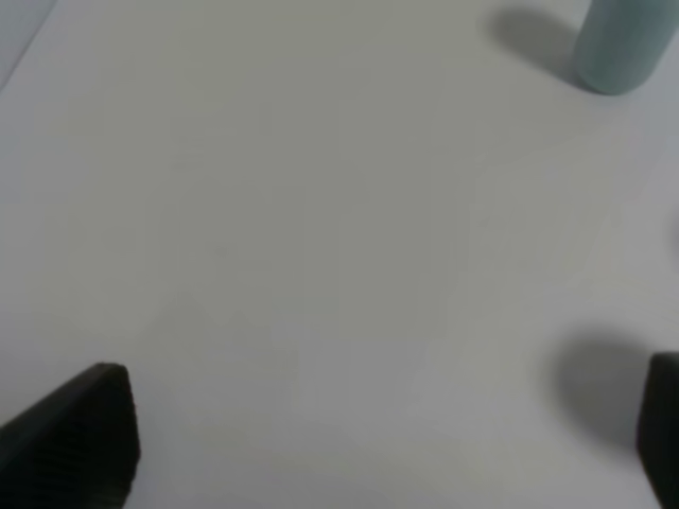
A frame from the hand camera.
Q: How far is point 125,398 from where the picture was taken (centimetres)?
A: approx. 12.3 cm
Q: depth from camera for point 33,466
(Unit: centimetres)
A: approx. 9.1 cm
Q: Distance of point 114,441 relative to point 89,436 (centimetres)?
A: approx. 1.0 cm
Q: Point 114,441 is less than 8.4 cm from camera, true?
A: no
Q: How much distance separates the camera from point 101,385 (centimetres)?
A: approx. 11.2 cm
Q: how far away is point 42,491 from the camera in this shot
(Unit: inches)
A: approx. 3.7 in
